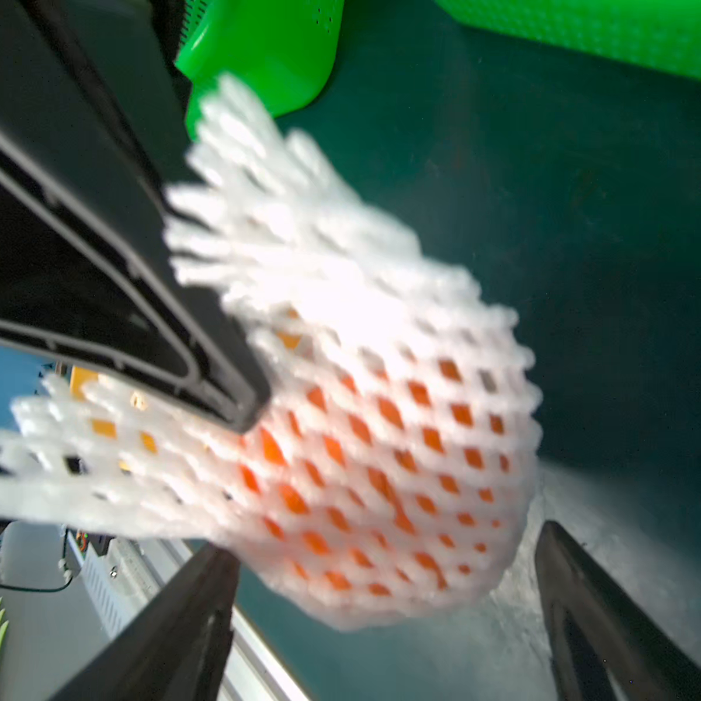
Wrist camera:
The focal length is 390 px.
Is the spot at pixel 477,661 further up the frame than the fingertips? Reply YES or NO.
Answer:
NO
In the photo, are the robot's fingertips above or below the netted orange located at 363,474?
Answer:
below
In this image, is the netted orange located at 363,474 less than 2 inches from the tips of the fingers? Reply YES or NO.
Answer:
YES
